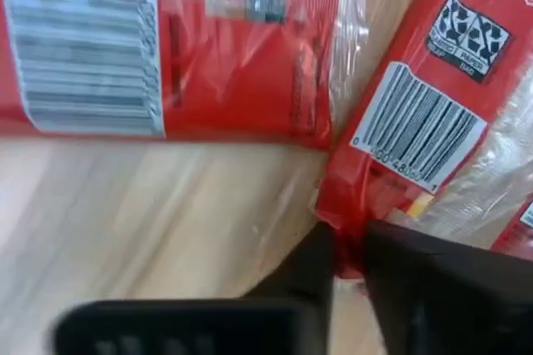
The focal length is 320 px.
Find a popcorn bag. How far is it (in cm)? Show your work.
Position in the image: (470, 42)
Edge pixels: (384, 57), (478, 145)
Size in pixels = √((478 - 384)² + (145 - 57)²) = 129 px
Actual size ≈ 3.9 cm
Distance = focal length · actual size / size in pixels = 320 · 3.9 / 129 = 9.7 cm
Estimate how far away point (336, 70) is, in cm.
9.1
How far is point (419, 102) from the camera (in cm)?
9.2
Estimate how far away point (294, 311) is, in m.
0.041
